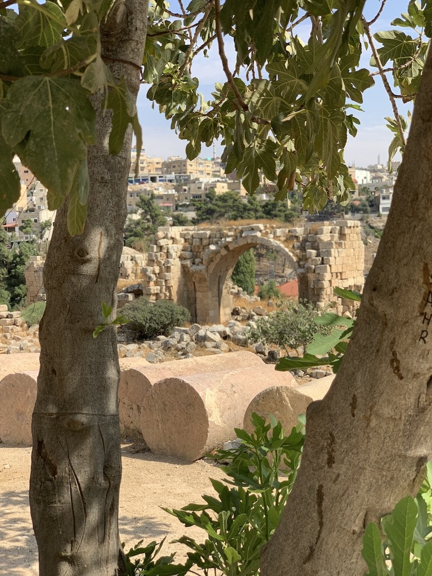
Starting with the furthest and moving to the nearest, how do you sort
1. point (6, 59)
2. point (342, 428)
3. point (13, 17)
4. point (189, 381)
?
point (189, 381)
point (13, 17)
point (342, 428)
point (6, 59)

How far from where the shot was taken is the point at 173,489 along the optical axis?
4.74 meters

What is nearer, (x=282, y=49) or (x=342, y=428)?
(x=342, y=428)

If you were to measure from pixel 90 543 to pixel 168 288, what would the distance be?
16.7m

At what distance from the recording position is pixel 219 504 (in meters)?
1.98

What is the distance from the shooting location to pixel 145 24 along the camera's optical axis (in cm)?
178

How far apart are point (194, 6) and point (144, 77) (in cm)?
42

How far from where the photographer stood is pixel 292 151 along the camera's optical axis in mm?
2178

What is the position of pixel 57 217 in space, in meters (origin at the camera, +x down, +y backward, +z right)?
(-0.22, -1.84, -0.49)

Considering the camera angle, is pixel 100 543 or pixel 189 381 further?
pixel 189 381

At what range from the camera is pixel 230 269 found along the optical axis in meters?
19.3

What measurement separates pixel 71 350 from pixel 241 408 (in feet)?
12.8

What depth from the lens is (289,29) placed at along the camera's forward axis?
2676 mm

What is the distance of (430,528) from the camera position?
126cm

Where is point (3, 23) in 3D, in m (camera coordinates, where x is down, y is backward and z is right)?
(-0.39, -0.87, -0.31)

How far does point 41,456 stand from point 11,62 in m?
1.27

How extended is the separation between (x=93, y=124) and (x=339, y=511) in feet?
2.60

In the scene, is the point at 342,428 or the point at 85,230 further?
the point at 85,230

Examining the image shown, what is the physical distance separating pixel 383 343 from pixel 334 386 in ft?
0.47

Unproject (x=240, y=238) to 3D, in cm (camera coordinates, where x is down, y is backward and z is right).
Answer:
(-151, -1805, 74)

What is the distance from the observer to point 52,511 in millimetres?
1773

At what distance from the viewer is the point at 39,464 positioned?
181cm

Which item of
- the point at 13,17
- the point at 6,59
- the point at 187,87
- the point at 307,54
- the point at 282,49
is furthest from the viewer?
the point at 187,87
